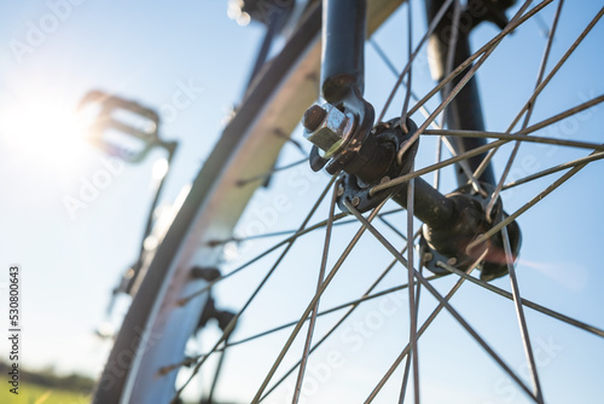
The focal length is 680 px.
object width the axle nut	1.5 centimetres
the axle nut camera distance	22.4 centimetres
